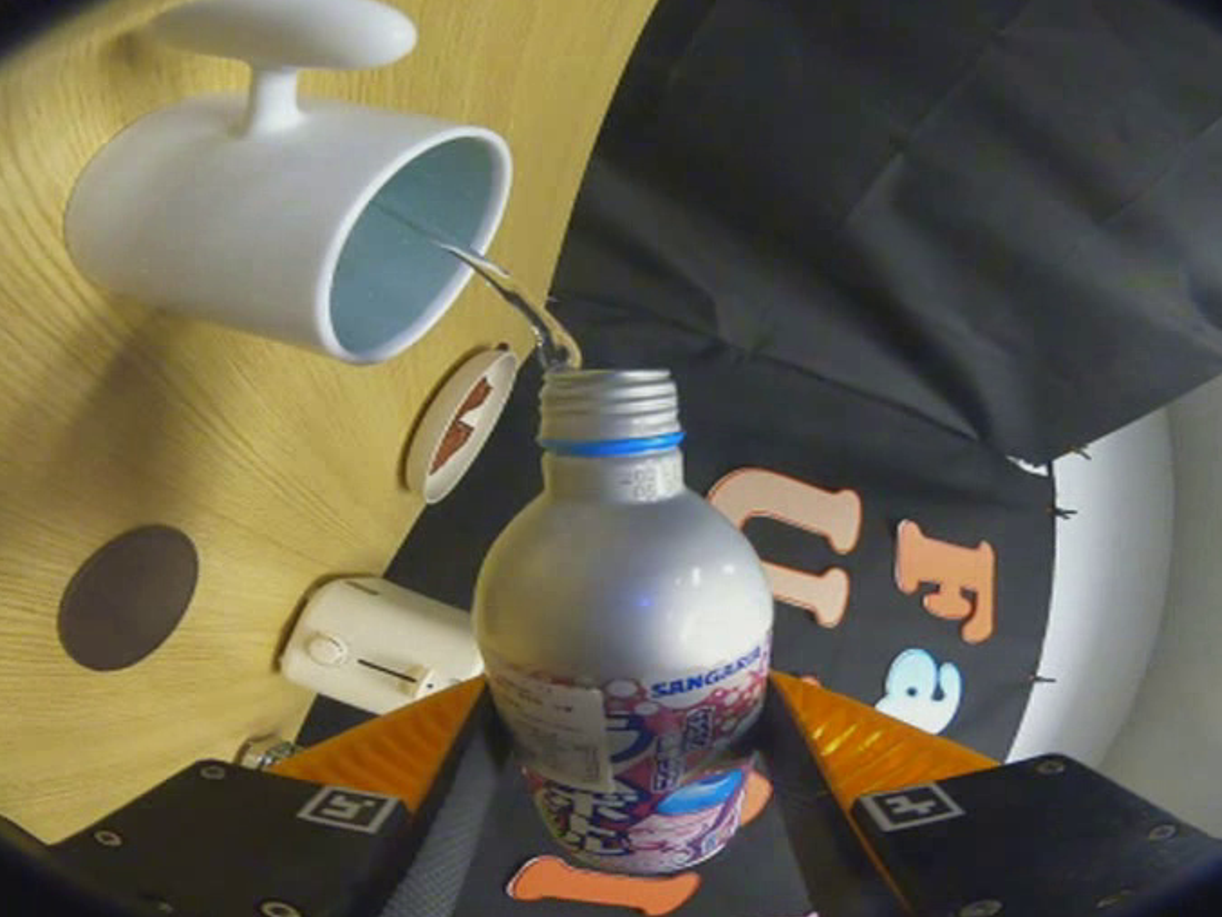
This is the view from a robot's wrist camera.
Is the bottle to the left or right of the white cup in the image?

right

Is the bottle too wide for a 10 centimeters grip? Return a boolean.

False

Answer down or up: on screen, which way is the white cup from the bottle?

up

